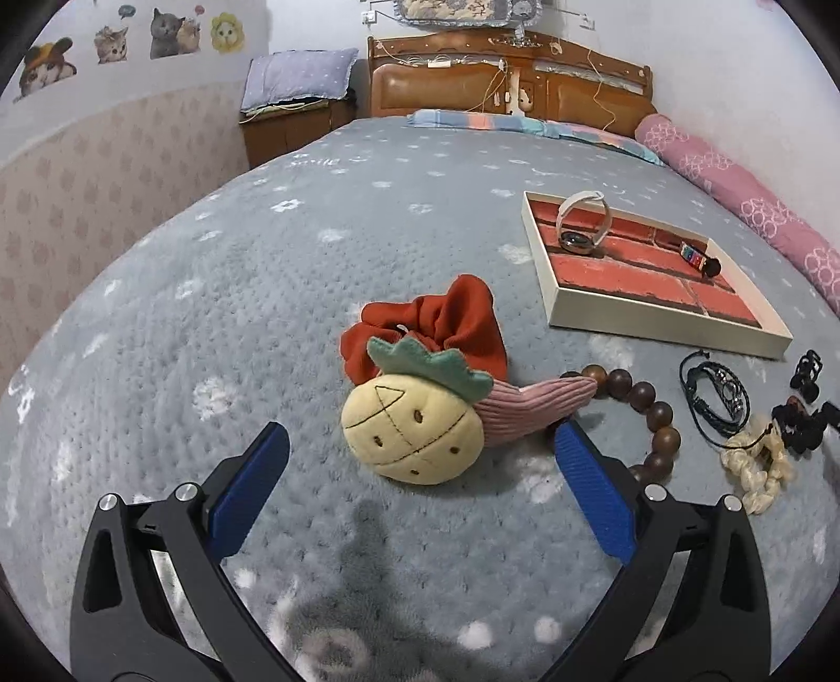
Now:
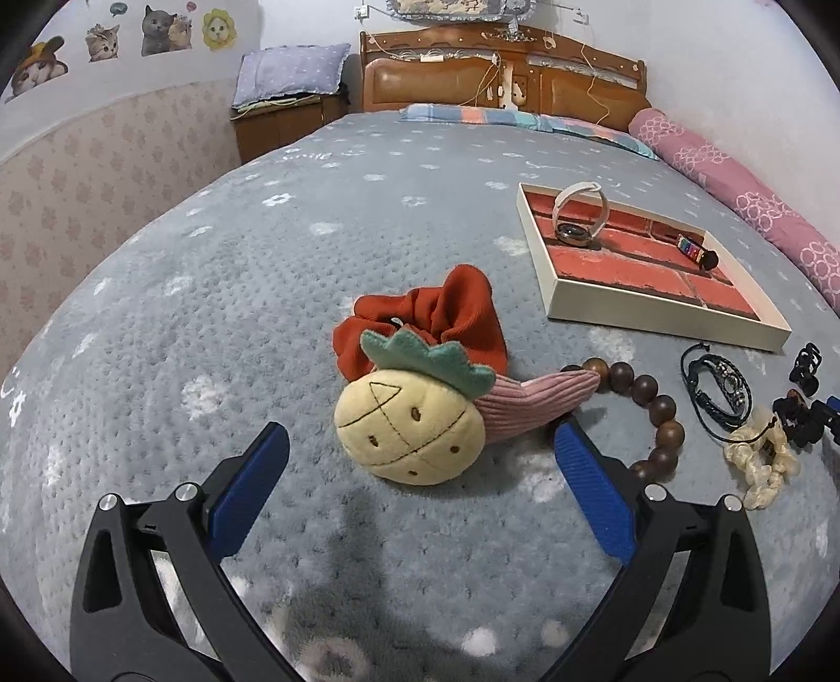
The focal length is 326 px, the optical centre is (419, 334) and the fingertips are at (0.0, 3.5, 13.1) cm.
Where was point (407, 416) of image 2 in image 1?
[410, 418]
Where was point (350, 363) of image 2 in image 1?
[357, 367]
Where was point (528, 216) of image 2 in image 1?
[532, 224]
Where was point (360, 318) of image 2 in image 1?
[367, 325]
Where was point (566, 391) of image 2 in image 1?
[563, 396]
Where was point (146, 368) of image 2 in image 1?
[157, 368]
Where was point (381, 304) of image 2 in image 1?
[388, 311]
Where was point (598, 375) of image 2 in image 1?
[596, 382]
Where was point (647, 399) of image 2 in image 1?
[644, 405]
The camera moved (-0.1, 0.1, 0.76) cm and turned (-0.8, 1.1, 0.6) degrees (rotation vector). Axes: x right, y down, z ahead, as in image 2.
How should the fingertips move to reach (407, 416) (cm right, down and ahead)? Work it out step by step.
Same point in image 1: (410, 418)
Lens distortion: small
Corrected for the turn = (410, 418) rotated by (0.8, -1.1, -0.6) degrees = (405, 413)
Shift in y = 413 - 416 = -3 px, too small to triangulate
Depth by eye: about 11.2 cm
Right of the camera = (x - centre x) * depth / focal length = (407 - 419) * 11.2 / 326 = -0.4 cm
Down from the camera = (y - centre y) * depth / focal length = (416 - 334) * 11.2 / 326 = 2.8 cm
Offset = (right, down, depth) - fingertips = (-0.4, 2.8, 11.2) - (0.0, 3.5, 13.1) = (-0.4, -0.7, -1.9) cm
Between the fingers? maybe
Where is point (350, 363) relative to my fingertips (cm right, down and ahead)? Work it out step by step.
Same point in image 1: (357, 367)
Lens distortion: small
Corrected for the turn = (357, 367) rotated by (0.8, -1.1, -0.6) degrees = (351, 363)
Shift in x = 351 - 350 = 1 px, too small to triangulate
Depth by eye: about 15.6 cm
Right of the camera = (x - centre x) * depth / focal length = (350 - 419) * 15.6 / 326 = -3.3 cm
Down from the camera = (y - centre y) * depth / focal length = (363 - 334) * 15.6 / 326 = 1.4 cm
Offset = (right, down, depth) - fingertips = (-3.3, 1.4, 15.6) - (0.0, 3.5, 13.1) = (-3.3, -2.1, 2.5) cm
Between the fingers? no
